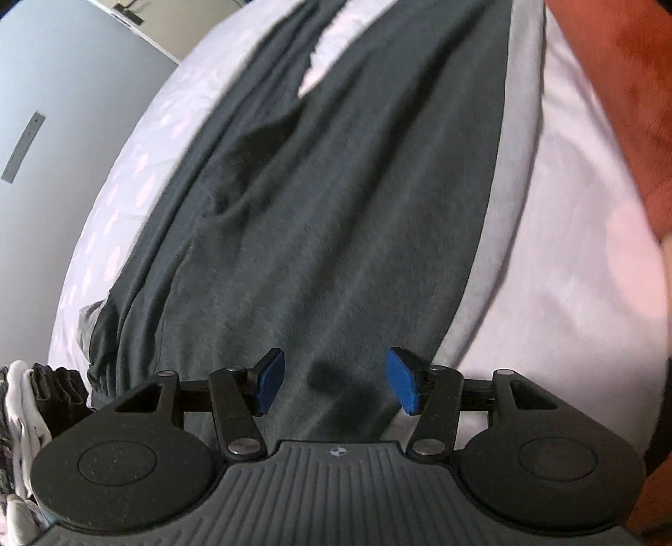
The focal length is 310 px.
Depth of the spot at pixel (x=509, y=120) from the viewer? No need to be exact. 158 millimeters
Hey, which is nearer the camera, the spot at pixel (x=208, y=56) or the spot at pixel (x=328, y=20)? The spot at pixel (x=328, y=20)
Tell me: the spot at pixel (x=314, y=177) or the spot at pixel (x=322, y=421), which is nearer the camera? The spot at pixel (x=322, y=421)
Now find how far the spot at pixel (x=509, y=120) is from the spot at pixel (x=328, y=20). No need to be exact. 352 millimeters
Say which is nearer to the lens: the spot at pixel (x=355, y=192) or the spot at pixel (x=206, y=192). The spot at pixel (x=355, y=192)
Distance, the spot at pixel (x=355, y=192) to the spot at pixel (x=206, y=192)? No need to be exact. 198 millimeters
